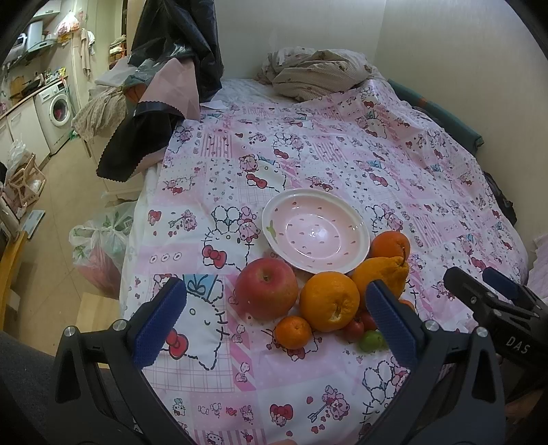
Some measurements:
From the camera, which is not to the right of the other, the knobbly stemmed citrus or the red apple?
the red apple
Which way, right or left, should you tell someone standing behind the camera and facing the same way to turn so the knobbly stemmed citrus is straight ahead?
right
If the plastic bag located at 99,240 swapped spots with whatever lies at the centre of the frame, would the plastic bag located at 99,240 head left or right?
right
